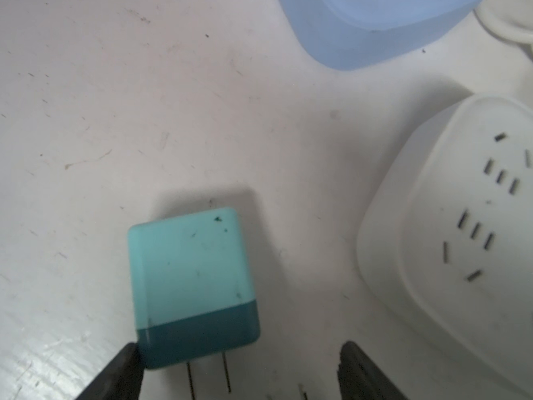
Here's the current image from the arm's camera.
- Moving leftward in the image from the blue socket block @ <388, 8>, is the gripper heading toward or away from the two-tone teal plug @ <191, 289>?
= toward
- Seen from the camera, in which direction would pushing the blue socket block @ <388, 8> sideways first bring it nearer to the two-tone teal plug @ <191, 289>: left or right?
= left
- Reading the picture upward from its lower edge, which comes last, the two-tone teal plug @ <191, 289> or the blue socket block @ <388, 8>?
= the blue socket block
